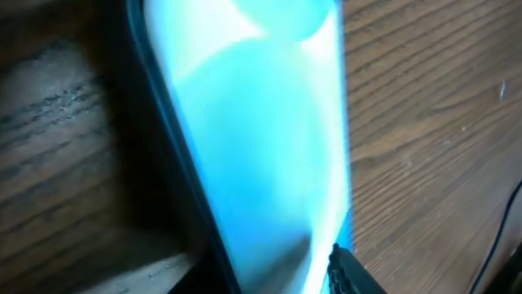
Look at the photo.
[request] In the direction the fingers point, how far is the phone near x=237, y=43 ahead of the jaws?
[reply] 1.5 centimeters.
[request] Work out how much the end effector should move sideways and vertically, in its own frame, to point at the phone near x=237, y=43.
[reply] Left by 0.8 centimeters / up by 6.2 centimeters.
